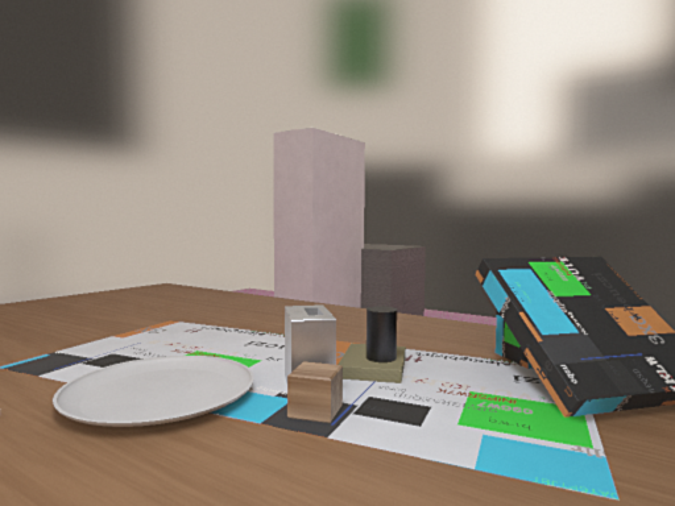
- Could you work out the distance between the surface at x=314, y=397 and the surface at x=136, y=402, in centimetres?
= 16
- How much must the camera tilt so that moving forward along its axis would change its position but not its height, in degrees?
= 4
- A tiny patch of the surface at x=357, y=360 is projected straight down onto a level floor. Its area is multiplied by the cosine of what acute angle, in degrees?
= 1
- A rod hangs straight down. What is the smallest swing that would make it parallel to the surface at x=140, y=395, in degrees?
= 90
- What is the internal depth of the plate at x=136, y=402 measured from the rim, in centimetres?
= 1
